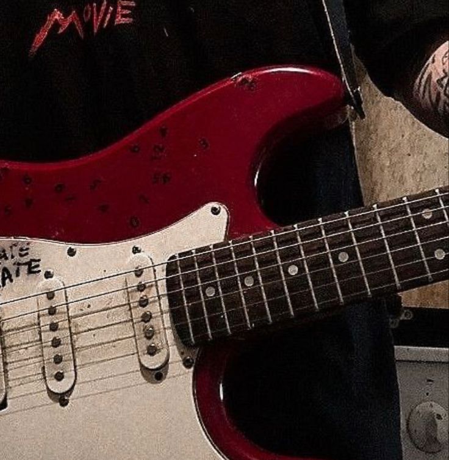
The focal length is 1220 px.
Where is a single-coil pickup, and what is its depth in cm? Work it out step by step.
Pixel: (147, 313)
Opposite edges: (137, 254), (155, 369)
Apparent span = √((155 − 137)² + (369 − 254)²) = 116 px
Real span ≈ 7.0 cm
Distance from the camera = focal length × real span ÷ apparent span = 1220 × 7.0 ÷ 116 = 73.6 cm
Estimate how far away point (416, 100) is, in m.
0.773
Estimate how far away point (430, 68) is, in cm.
75.4
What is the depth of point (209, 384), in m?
0.722
